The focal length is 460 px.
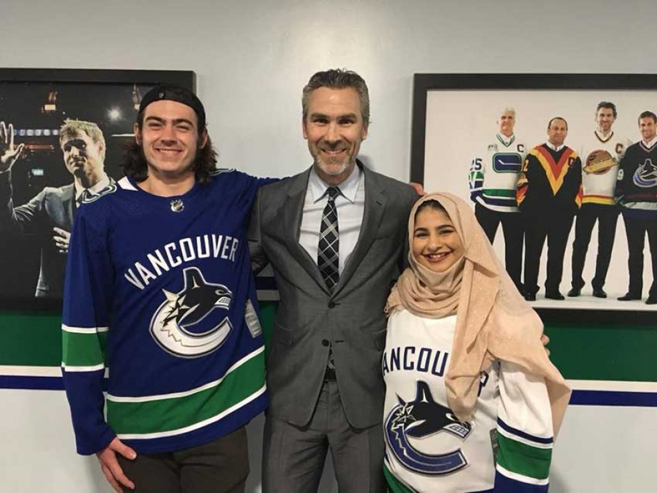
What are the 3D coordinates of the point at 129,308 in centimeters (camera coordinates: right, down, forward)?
(-53, 16, 121)

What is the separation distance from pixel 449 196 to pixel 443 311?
0.31 metres

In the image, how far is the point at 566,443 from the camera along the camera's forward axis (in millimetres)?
1635

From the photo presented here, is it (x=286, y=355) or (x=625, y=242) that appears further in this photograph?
(x=625, y=242)

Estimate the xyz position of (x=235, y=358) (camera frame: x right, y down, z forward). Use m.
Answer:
(-0.26, 0.31, 1.28)

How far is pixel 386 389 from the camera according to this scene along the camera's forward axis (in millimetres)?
1246

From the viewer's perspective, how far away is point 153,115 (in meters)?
1.20

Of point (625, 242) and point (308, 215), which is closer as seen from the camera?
point (308, 215)

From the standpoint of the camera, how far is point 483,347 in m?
1.09

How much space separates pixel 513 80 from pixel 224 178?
969 millimetres

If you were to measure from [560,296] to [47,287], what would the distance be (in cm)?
175

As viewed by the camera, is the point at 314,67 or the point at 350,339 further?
the point at 314,67

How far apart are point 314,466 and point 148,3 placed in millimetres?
1561

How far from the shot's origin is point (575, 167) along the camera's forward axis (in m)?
1.50

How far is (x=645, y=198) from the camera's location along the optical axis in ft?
4.95

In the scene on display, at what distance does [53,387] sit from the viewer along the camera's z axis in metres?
1.65

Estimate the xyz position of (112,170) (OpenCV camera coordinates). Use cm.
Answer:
(-73, -26, 154)

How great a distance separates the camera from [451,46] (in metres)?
1.50

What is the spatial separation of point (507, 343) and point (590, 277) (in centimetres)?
67

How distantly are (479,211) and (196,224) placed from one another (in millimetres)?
918

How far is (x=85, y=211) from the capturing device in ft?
3.86
